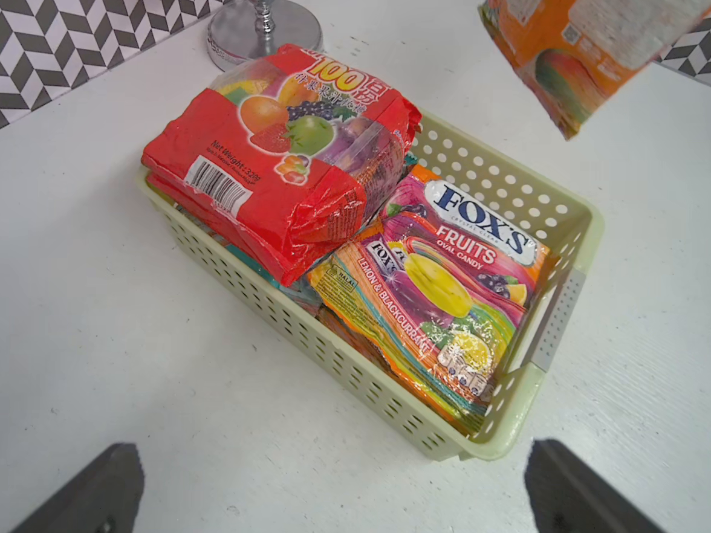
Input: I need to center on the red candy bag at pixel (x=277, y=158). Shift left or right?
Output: left
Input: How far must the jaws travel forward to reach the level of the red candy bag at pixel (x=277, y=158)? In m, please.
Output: 0.205
